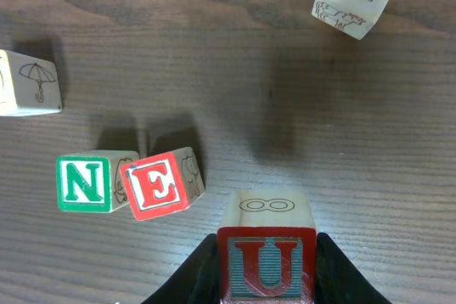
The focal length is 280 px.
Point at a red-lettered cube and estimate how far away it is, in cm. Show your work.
Location: (162, 181)
Edges: (155, 155), (171, 212)
Size in pixels = sqrt((171 - 155)^2 + (212 - 155)^2) = 59 px
Actual size: about 3.0 cm
Depth = focal length * actual size / size in pixels = 280 * 3.0 / 59 = 14.2 cm
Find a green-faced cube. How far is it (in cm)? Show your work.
Location: (91, 188)
Edges: (57, 181), (121, 181)
Size in pixels = 121 - 57 = 64 px
Actual size: about 3.2 cm
Depth = focal length * actual size / size in pixels = 280 * 3.2 / 64 = 14.0 cm
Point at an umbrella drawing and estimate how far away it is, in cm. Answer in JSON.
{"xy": [32, 71], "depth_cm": 14.8}
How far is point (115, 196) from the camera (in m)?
0.143
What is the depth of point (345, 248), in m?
0.165
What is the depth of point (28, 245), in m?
0.180
